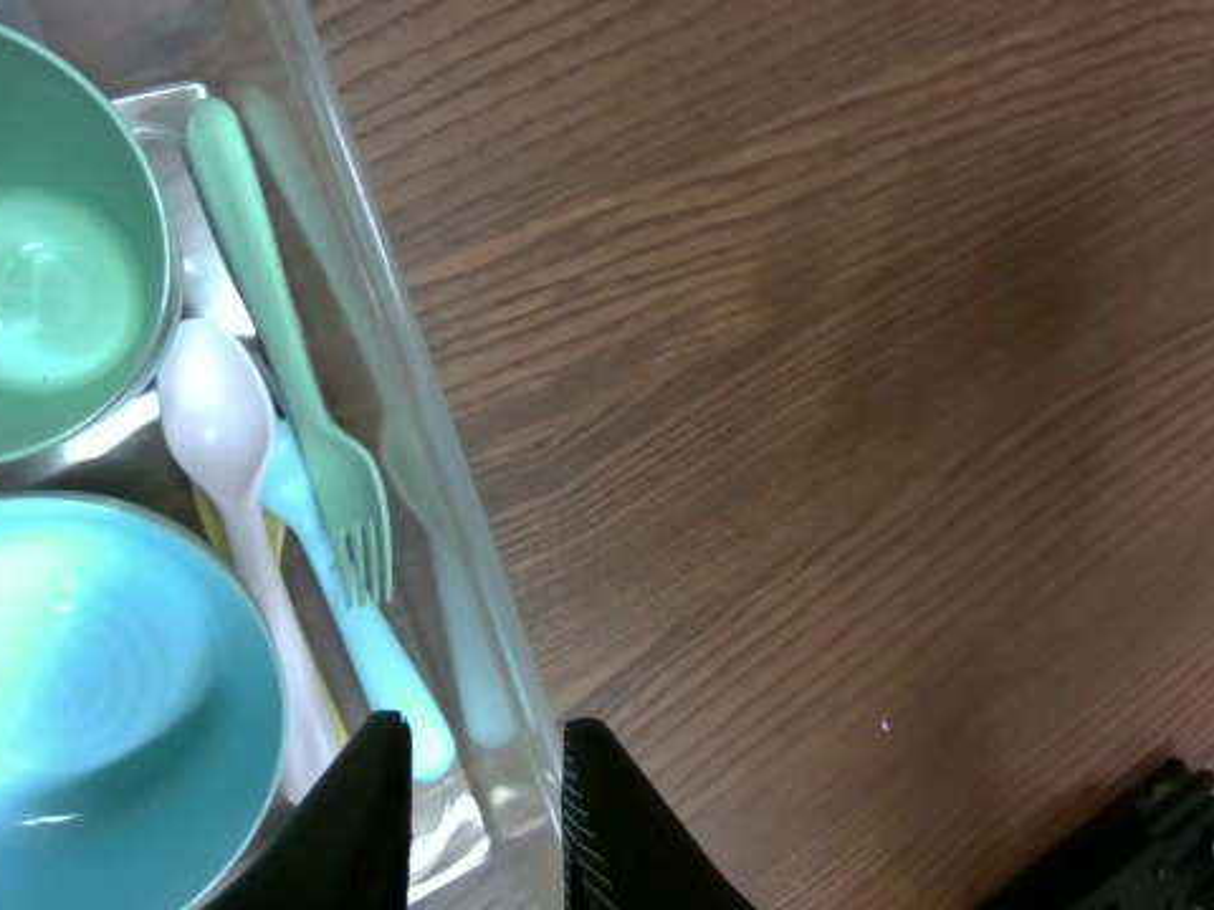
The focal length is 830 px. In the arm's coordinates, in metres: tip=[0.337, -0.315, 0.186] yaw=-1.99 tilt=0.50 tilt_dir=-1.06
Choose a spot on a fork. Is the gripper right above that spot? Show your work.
Fork: pixel (345, 471)
Spot straight below the gripper: (312, 527)
Gap right in the picture ≈ 0.012 m
Gap up in the picture ≈ 0.018 m
Picture right, in the arm's axes = (cos(yaw), sin(yaw)) = (cos(-1.99), sin(-1.99)) = (-0.407, -0.913)
Picture up, in the arm's axes = (-sin(yaw), cos(yaw)) = (0.913, -0.407)
Move = gap right * picture right + gap up * picture up = 0.012 * (-0.407, -0.913) + 0.018 * (0.913, -0.407) = (0.012, -0.018) m
New position = tip + move = (0.337, -0.315) + (0.012, -0.018) = (0.349, -0.333) m
Distance to move = sqrt(0.012^2 + (-0.018)^2) = 0.022 m
Lined up (within 0.02 m)? 0.022 >= 0.02, so no
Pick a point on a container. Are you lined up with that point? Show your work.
Container: pixel (165, 51)
Spot straight below the gripper: (312, 527)
Gap right in the picture ≈ -0.044 m
Gap up in the picture ≈ 0.148 m
Picture right, in the arm's axes = (cos(yaw), sin(yaw)) = (cos(-1.99), sin(-1.99)) = (-0.407, -0.913)
Picture up, in the arm's axes = (-sin(yaw), cos(yaw)) = (0.913, -0.407)
Move = gap right * picture right + gap up * picture up = -0.044 * (-0.407, -0.913) + 0.148 * (0.913, -0.407) = (0.153, -0.020) m
New position = tip + move = (0.337, -0.315) + (0.153, -0.020) = (0.490, -0.335) m
Distance to move = sqrt(0.153^2 + (-0.020)^2) = 0.154 m
Lined up (within 0.02 m)? 0.154 >= 0.02, so no
